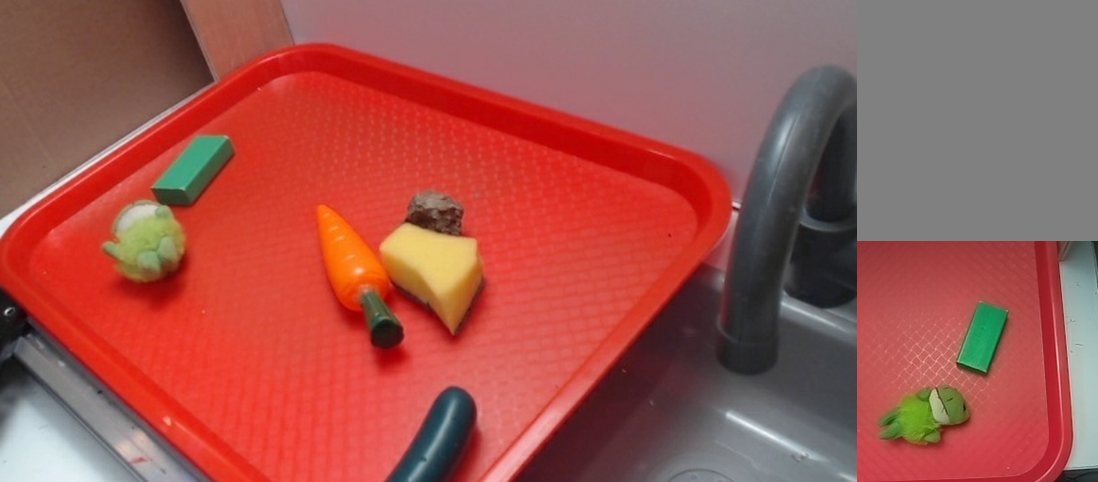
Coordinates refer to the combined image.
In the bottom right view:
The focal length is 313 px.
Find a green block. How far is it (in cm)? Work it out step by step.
Location: (984, 337)
Edges: (971, 369), (994, 305)
Span in pixels = √((994 - 971)² + (369 - 305)²) = 68 px
Real span ≈ 6.3 cm
Depth = focal length · real span / span in pixels = 313 · 6.3 / 68 = 29.0 cm
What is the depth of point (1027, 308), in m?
0.30
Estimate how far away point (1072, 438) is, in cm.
28.1
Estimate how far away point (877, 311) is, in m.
0.30
